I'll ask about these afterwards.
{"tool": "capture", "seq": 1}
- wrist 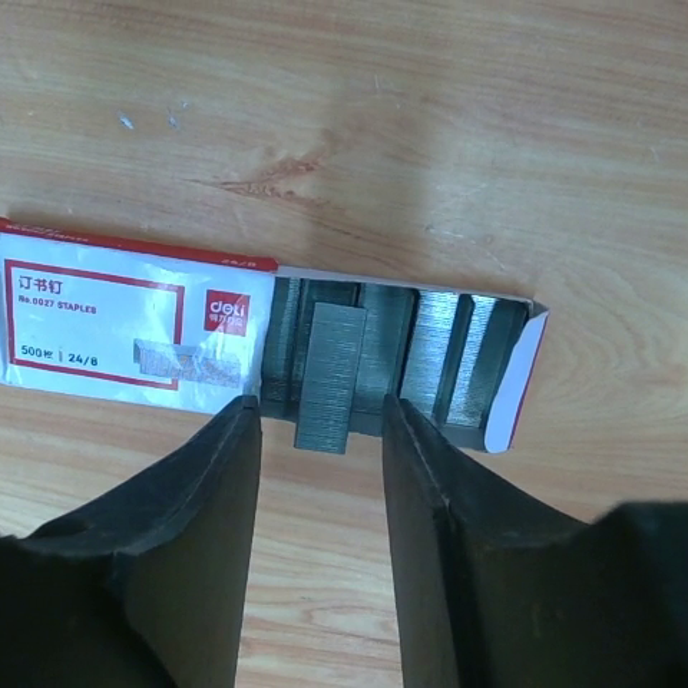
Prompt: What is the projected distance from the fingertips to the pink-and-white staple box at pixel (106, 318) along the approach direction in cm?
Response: Approx. 1.5 cm

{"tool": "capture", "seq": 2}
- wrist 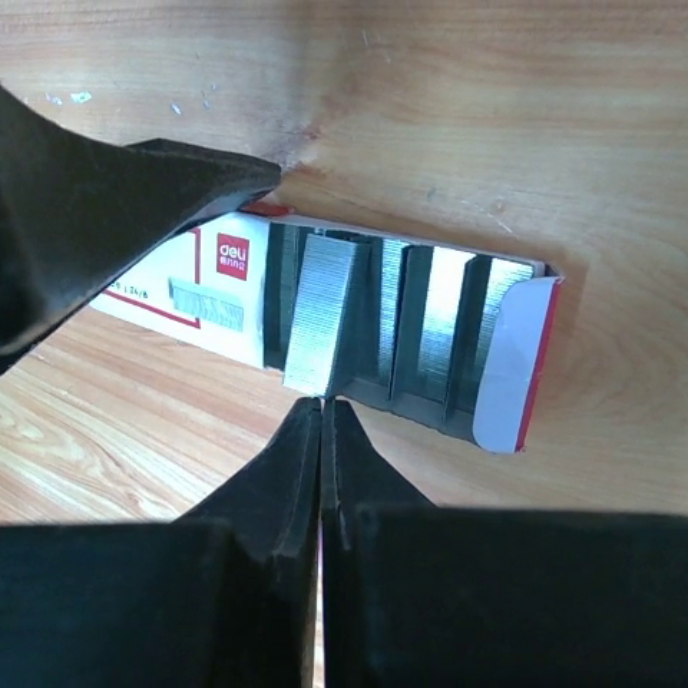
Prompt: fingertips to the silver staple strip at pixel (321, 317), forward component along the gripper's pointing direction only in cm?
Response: Approx. 1.0 cm

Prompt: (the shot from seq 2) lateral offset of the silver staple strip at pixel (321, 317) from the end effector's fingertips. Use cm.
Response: Right 0.6 cm

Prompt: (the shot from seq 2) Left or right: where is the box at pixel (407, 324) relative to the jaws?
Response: Right

